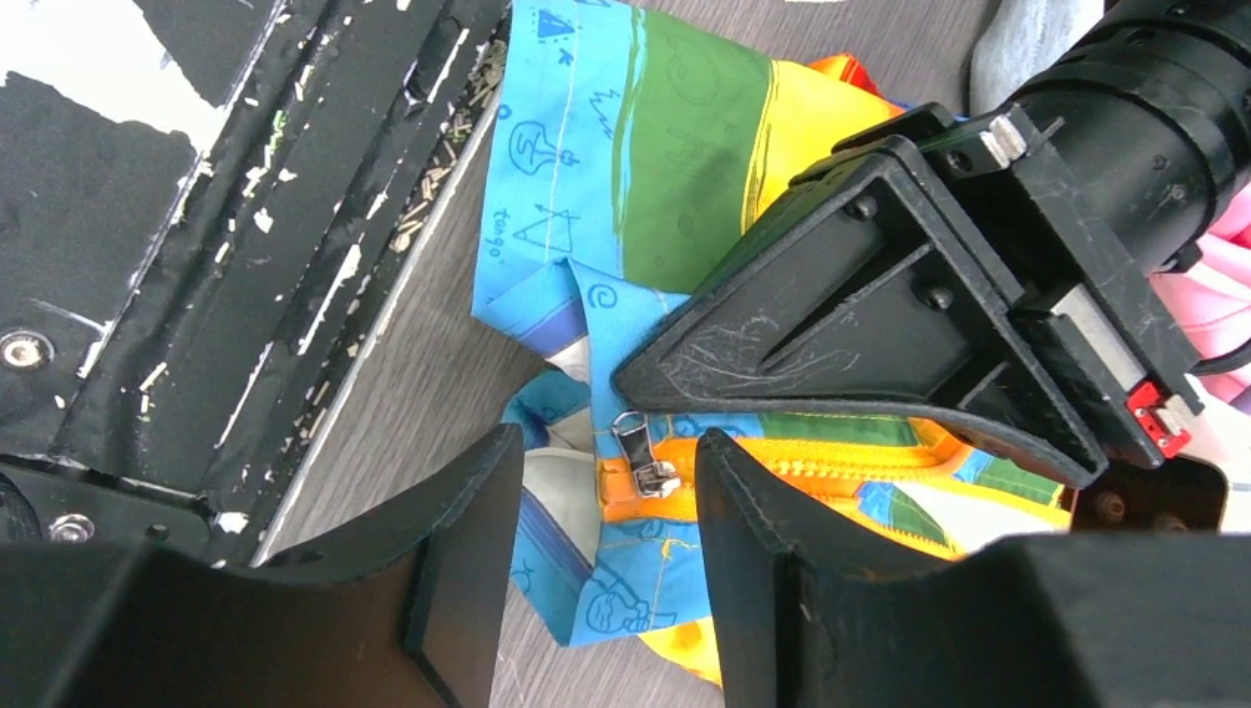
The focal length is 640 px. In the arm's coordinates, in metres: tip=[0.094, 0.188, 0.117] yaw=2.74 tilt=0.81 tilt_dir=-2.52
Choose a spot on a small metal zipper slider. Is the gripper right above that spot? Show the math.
Small metal zipper slider: pixel (658, 483)
Spot straight below the gripper: (471, 356)
Error right in the picture ≈ 0.016 m
Error up in the picture ≈ -0.015 m
Picture right, in the arm's axes = (cos(yaw), sin(yaw)) = (cos(2.74), sin(2.74)) = (-0.920, 0.391)
Picture up, in the arm's axes = (-sin(yaw), cos(yaw)) = (-0.391, -0.920)
Move = error right × picture right + error up × picture up = 0.016 × (-0.920, 0.391) + (-0.015) × (-0.391, -0.920) = (-0.009, 0.020) m
Goal = tip + move = (0.094, 0.188) + (-0.009, 0.020) = (0.085, 0.208) m
Distance to move = √((-0.009)² + 0.020²) = 0.022 m
Lined up (within 0.02 m)? 0.022 ≥ 0.02, so no
